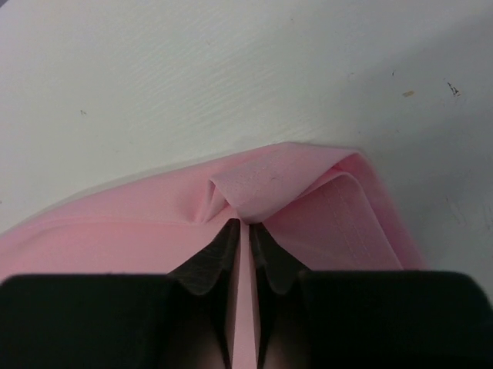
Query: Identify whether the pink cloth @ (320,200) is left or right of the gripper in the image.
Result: Confirmed: right.
